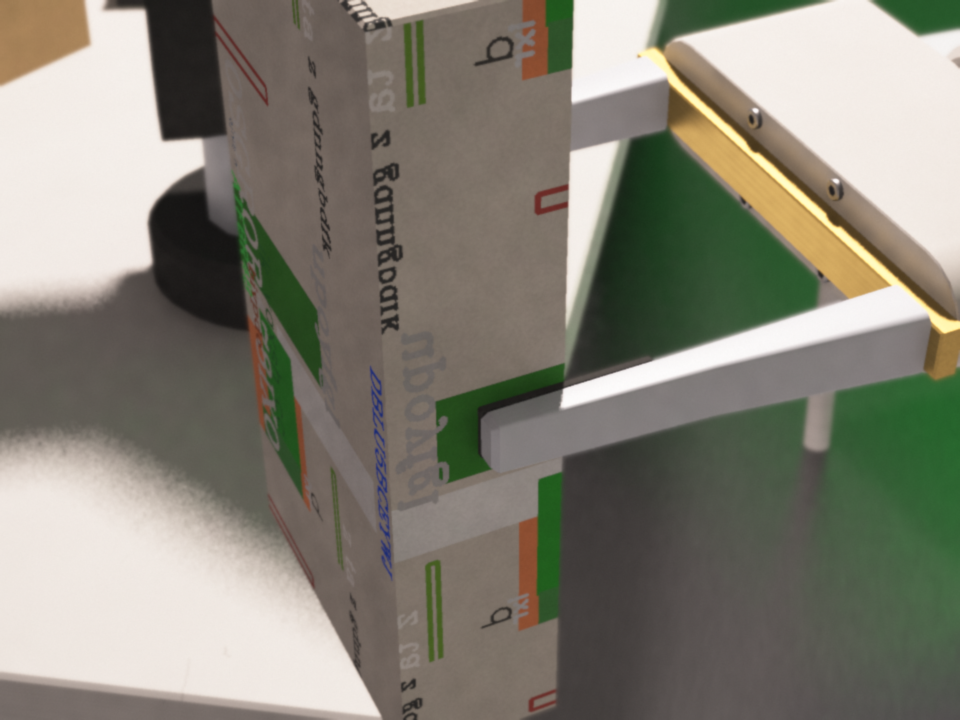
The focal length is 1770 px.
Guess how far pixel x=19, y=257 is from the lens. ~90.5 centimetres.
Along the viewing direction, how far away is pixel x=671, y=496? ~191.2 centimetres.
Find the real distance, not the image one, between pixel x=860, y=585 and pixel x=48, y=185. ~106.4 centimetres.
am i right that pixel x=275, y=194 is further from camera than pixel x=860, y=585 Nope.
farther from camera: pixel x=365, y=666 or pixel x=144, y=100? Pixel x=144, y=100.
